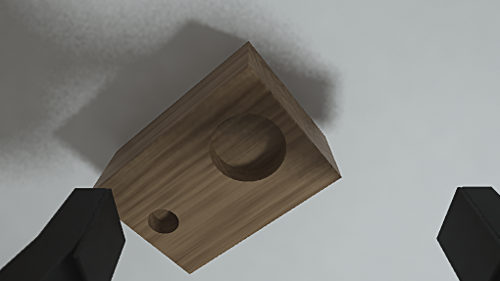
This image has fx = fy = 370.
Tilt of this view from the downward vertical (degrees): 27 degrees
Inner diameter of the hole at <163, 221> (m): 0.012 meters
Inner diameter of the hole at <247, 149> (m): 0.027 meters
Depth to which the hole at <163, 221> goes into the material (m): 0.007 meters
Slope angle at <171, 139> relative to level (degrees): 0 degrees
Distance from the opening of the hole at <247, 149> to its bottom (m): 0.009 meters
